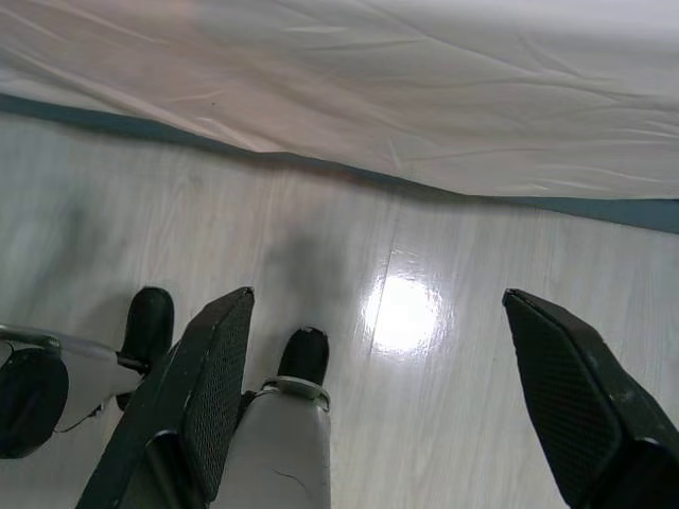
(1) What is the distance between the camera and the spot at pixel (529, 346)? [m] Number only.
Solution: 0.099
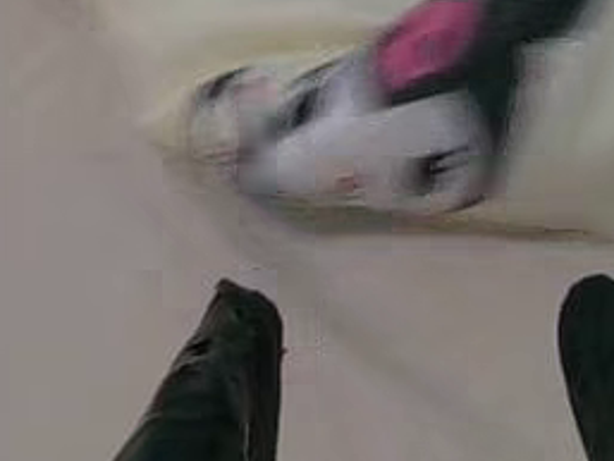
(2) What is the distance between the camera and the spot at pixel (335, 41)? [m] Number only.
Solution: 0.362
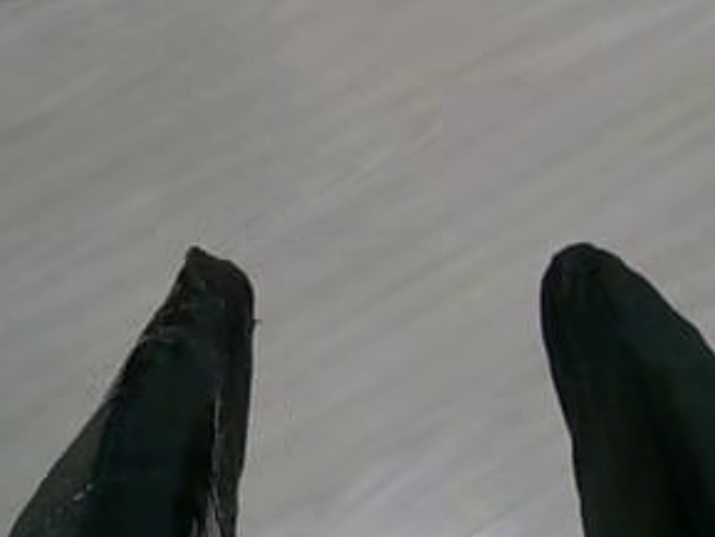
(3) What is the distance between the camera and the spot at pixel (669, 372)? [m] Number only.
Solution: 0.083
